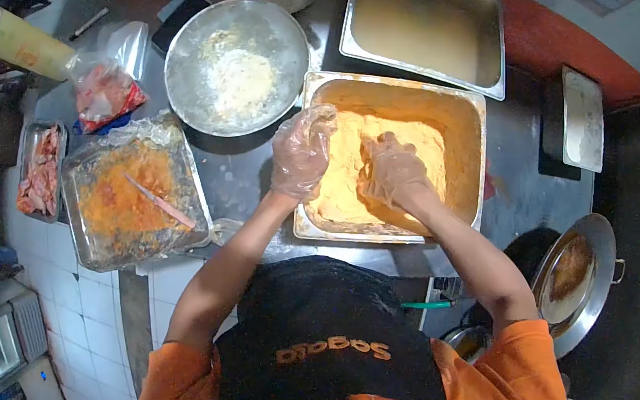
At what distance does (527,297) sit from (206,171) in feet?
2.04

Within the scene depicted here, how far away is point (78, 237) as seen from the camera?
1.801ft

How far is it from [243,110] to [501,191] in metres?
0.83

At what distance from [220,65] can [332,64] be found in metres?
0.24

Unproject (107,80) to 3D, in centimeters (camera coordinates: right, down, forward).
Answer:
(-45.5, -24.5, 48.6)

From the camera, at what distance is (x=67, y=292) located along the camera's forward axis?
136.9 cm

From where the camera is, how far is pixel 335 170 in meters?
0.59

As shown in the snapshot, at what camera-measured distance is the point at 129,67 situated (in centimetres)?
52.8

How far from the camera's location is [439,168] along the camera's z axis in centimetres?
59.7

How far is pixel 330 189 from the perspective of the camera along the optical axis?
59.1cm

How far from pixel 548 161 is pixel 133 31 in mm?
1334

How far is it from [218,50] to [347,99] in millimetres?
289

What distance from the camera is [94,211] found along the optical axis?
1.856 ft

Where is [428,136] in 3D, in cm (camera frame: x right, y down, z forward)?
(23.2, -13.2, 60.1)

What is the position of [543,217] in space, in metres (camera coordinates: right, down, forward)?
(0.814, 0.081, 0.879)

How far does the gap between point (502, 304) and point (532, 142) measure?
78.8cm

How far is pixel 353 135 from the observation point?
590mm

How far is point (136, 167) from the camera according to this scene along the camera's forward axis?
0.57m
